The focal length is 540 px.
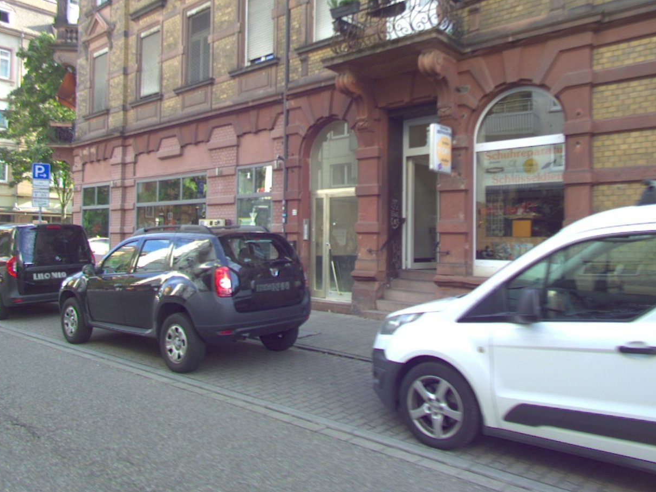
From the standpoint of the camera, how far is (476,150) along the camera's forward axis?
898cm

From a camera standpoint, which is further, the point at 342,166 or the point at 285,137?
the point at 342,166

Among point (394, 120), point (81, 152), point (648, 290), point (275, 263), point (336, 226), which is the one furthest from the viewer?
point (81, 152)

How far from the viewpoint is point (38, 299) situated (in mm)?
9977

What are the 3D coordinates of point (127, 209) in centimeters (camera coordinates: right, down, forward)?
(-603, -107, 1599)

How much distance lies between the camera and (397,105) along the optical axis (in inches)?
385

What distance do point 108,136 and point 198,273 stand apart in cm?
1255

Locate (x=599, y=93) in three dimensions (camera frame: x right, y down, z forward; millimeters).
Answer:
(3837, -2103, 7659)

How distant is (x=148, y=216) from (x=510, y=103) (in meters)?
11.3

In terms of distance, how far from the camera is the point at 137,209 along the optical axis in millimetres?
15780

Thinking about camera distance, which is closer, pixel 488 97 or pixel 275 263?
pixel 275 263

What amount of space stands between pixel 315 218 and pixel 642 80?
20.7 ft

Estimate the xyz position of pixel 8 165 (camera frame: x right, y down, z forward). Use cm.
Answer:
(-1855, -451, 3052)

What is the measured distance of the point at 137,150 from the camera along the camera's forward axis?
15.8 meters

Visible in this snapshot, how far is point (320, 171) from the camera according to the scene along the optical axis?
11831 millimetres

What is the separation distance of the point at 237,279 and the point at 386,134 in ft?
17.1

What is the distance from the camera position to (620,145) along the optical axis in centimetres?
749

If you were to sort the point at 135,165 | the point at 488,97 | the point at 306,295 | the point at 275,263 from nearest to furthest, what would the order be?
the point at 275,263 → the point at 306,295 → the point at 488,97 → the point at 135,165

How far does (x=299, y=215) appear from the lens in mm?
11346

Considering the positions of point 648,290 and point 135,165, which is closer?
point 648,290

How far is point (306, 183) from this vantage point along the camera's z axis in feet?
37.3

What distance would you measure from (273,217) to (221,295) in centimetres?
613

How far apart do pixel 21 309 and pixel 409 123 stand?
26.3 ft
